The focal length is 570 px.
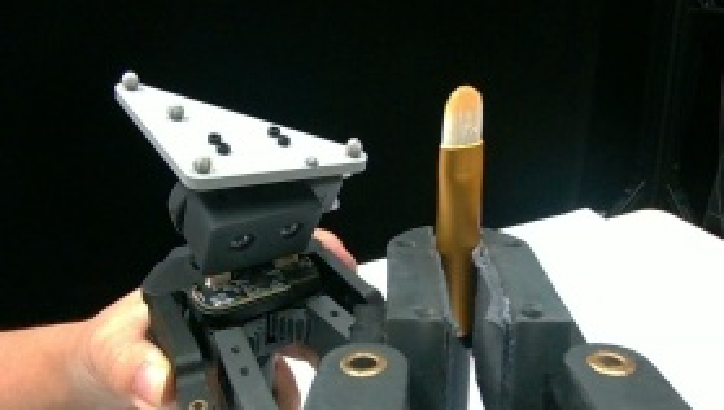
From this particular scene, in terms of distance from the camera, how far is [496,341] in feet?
0.262

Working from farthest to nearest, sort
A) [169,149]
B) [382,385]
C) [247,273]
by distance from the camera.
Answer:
[247,273]
[169,149]
[382,385]

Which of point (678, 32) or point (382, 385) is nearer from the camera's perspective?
point (382, 385)

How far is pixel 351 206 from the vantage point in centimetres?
136.5

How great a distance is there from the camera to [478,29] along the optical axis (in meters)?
1.328

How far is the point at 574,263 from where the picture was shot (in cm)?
54.3

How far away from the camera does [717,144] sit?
4.651 ft

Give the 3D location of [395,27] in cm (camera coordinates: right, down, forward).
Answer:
(7.7, -38.6, 125.4)

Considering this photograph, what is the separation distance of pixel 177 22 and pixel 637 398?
3.813 feet

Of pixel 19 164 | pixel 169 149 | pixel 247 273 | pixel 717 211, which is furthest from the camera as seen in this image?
pixel 717 211

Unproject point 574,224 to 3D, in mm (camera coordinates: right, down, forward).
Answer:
(238, 22, 613)

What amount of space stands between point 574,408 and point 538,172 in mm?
1557

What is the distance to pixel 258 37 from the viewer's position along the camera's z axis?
1161mm

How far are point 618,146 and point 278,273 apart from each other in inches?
63.85

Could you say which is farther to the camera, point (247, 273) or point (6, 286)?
point (6, 286)

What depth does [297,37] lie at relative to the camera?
118.6cm

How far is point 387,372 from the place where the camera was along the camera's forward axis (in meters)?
0.066

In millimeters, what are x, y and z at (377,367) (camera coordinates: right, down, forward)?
(2, 20, 68)

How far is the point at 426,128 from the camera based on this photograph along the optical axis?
136.7 cm

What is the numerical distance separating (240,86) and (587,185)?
40.76 inches

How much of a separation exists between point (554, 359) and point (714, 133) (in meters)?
1.618

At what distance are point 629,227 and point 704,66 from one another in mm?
981
